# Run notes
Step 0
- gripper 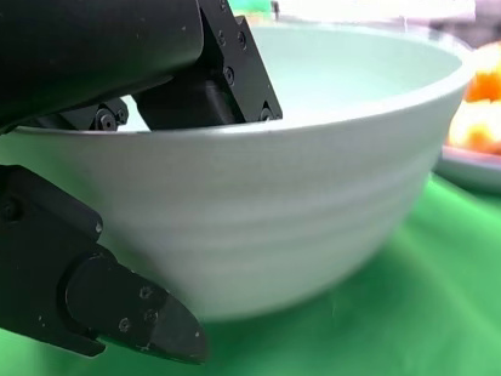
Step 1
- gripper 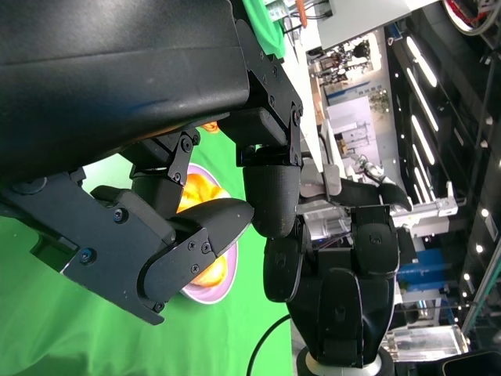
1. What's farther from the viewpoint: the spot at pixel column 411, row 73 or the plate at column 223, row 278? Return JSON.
{"estimate": "spot at pixel column 411, row 73"}
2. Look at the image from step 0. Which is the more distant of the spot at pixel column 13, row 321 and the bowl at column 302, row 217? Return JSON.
{"estimate": "bowl at column 302, row 217"}
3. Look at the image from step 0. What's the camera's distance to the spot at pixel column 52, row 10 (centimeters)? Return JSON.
{"estimate_cm": 7.3}
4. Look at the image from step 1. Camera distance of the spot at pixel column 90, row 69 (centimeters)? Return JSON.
{"estimate_cm": 6.4}
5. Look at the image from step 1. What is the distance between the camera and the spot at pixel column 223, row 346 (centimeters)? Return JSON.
{"estimate_cm": 45.1}
